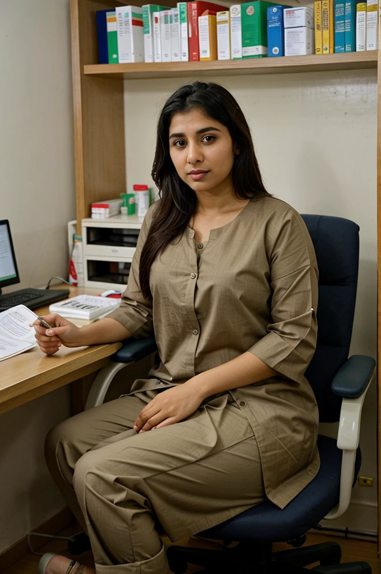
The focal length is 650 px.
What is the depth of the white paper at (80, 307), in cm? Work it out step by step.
Endpoints: (50, 305), (114, 310)
Physical size ≈ 20.0 cm
Size in the image = sqrt((114 - 50)^2 + (310 - 305)^2) = 64 px
Depth = focal length * physical size / size in the image = 650 * 20.0 / 64 = 203.1 cm
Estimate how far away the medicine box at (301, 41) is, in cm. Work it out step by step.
Endpoints: (284, 41), (314, 41)
Physical size ≈ 9.3 cm
Size in the image = 314 - 284 = 30 px
Depth = focal length * physical size / size in the image = 650 * 9.3 / 30 = 201.5 cm
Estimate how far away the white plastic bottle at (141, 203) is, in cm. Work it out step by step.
Endpoints: (139, 184), (143, 217)
Physical size ≈ 12.6 cm
Size in the image = sqrt((143 - 139)^2 + (217 - 184)^2) = 33 px
Depth = focal length * physical size / size in the image = 650 * 12.6 / 33 = 248.2 cm
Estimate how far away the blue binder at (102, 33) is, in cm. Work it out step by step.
Endpoints: (101, 10), (102, 64)
Physical size ≈ 19.7 cm
Size in the image = sqrt((102 - 101)^2 + (64 - 10)^2) = 54 px
Depth = focal length * physical size / size in the image = 650 * 19.7 / 54 = 237.1 cm
